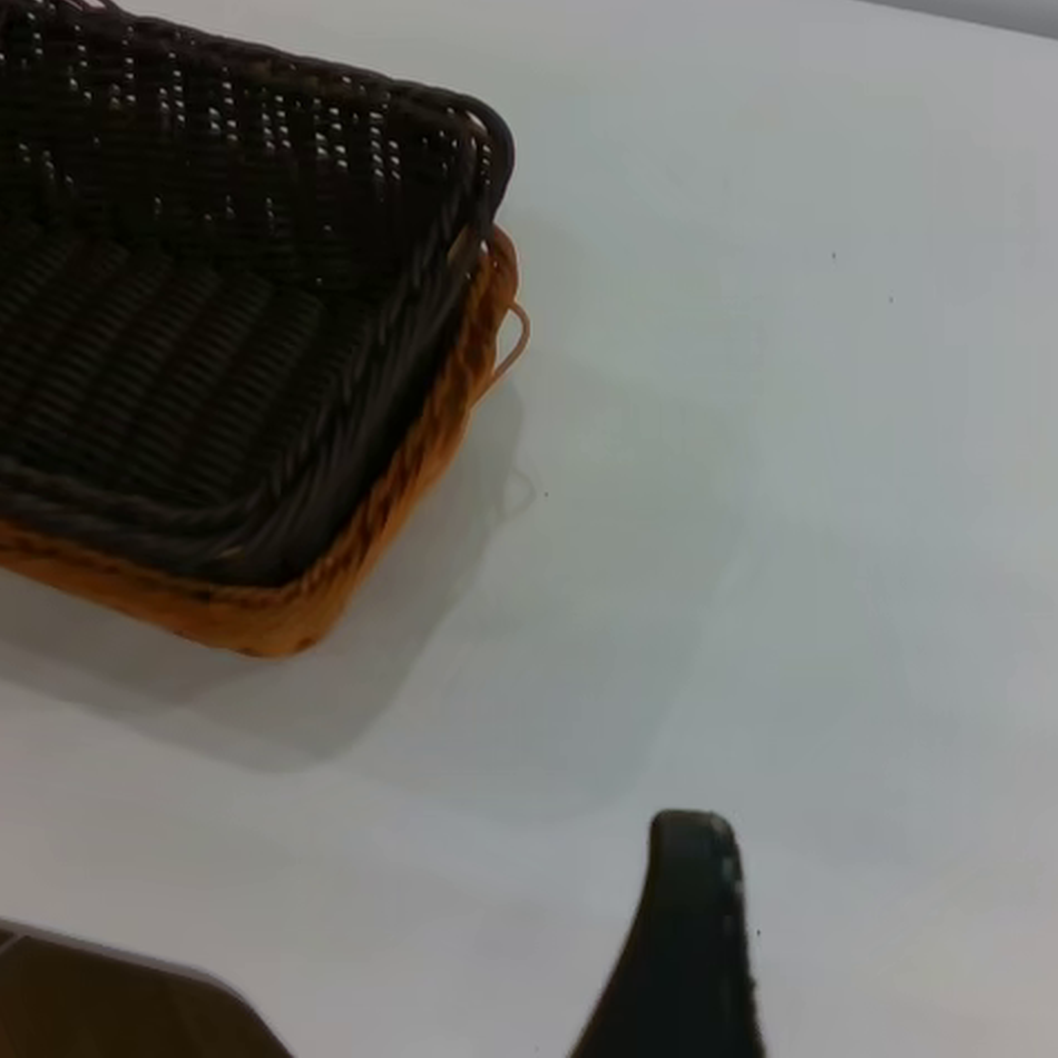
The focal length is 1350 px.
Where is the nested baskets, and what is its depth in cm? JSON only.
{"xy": [145, 348], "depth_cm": 54.4}
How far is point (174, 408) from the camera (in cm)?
52.7
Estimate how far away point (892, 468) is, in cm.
58.3
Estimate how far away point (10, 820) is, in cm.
48.4
